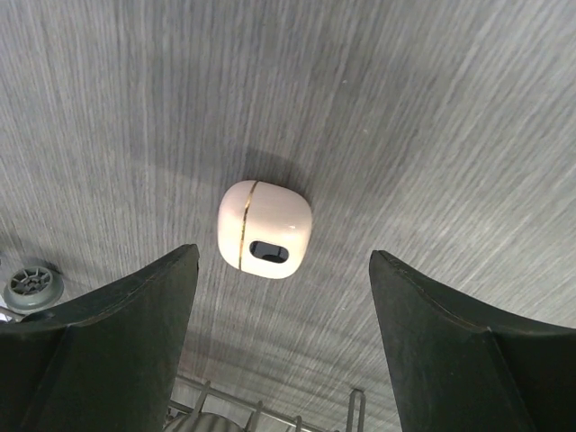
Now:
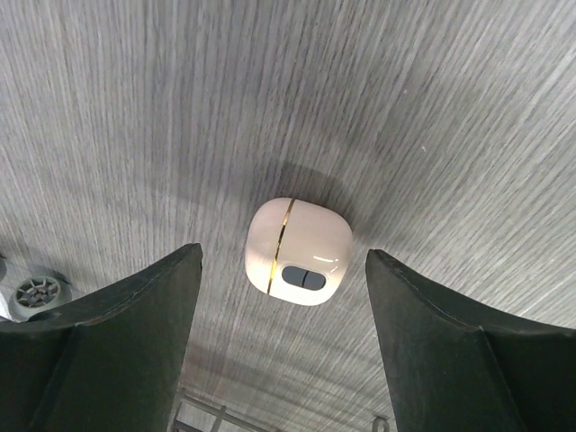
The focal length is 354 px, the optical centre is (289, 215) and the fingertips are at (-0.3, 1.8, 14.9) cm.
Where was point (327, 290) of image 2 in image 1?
[291, 263]
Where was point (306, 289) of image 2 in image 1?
[273, 262]
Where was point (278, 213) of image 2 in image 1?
[243, 194]
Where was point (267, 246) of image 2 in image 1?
[235, 224]
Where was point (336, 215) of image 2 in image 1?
[296, 195]
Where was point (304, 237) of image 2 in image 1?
[268, 215]
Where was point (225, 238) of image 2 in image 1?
[201, 221]
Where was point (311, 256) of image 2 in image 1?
[275, 231]
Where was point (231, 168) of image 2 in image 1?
[202, 156]
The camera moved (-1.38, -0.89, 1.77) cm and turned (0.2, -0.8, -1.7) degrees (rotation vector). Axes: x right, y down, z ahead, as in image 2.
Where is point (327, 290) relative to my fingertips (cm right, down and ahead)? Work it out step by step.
In image 1: (291, 263)
Lens distortion: small
Corrected for the turn = (291, 263) rotated by (-0.2, 0.8, 1.7) degrees = (295, 264)
Shift in x = 295 - 327 = -32 px
Pixels from centre = 295 - 289 = 6 px
Depth = (focal length · move right - pixels from centre · move ahead) / shift = (354 · (-1.38) - 6 · 1.77) / (-32) = (-488.52 - 10.62) / (-32) = -499.14 / (-32) = 15.6 cm
Right of the camera = (x - centre x) · depth / focal length = (327 - 289) · 15.6 / 354 = 1.7 cm
Down from the camera = (y - centre y) · depth / focal length = (290 - 215) · 15.6 / 354 = 3.3 cm
Offset = (right, down, depth) - fingertips = (1.7, 3.3, 15.6) - (-0.3, 1.8, 14.9) = (2.0, 1.5, 0.7) cm
Between the fingers? maybe
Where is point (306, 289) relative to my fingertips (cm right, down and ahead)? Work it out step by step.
In image 1: (273, 262)
Lens distortion: small
Corrected for the turn = (273, 262) rotated by (-0.2, 0.8, 1.7) degrees = (277, 263)
Shift in x = 277 - 306 = -29 px
Pixels from centre = 277 - 289 = -12 px
Depth = (focal length · move right - pixels from centre · move ahead) / shift = (354 · (-1.38) - (-12) · 1.77) / (-29) = (-488.52 - (-21.24)) / (-29) = -467.28 / (-29) = 16.1 cm
Right of the camera = (x - centre x) · depth / focal length = (306 - 289) · 16.1 / 354 = 0.8 cm
Down from the camera = (y - centre y) · depth / focal length = (289 - 215) · 16.1 / 354 = 3.4 cm
Offset = (right, down, depth) - fingertips = (0.8, 3.4, 16.1) - (-0.3, 1.8, 14.9) = (1.1, 1.6, 1.2) cm
Between the fingers? no
